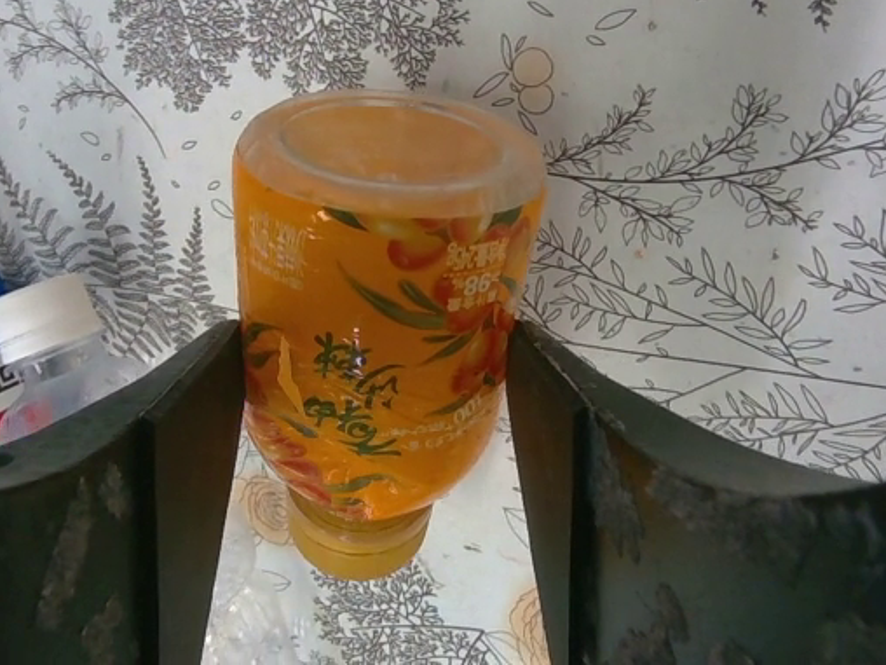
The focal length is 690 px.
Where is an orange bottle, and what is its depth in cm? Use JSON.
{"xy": [386, 210], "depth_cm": 11.1}
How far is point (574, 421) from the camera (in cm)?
9.2
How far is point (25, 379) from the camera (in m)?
0.214
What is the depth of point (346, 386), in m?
0.127
